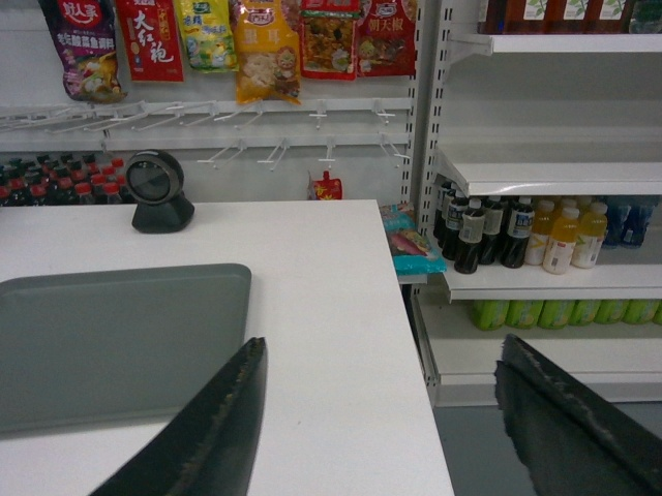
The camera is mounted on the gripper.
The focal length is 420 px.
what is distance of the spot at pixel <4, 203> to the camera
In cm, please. 101.5 cm
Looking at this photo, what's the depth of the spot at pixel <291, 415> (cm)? 38.4 cm
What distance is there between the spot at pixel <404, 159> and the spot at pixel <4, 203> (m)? 1.064 m
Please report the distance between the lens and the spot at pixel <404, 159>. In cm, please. 125.4 cm
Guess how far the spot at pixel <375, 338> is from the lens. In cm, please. 47.7 cm
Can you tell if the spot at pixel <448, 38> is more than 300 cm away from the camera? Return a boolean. False
